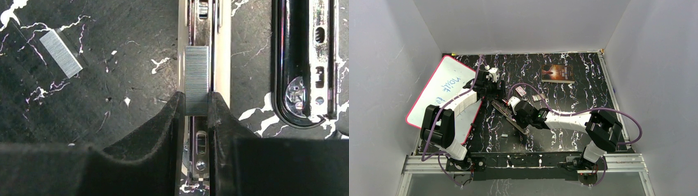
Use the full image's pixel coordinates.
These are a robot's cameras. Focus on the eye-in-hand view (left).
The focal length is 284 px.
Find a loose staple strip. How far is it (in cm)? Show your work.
Location: (60, 53)
Edge pixels: (46, 32), (76, 73)
Span in pixels = √((76 - 46)² + (73 - 32)²) = 51 px
Actual span ≈ 3.3 cm
Distance from the camera = focal length × actual span / span in pixels = 284 × 3.3 / 51 = 18.4 cm
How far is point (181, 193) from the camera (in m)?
0.21
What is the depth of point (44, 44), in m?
0.18
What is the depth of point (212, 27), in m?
0.16
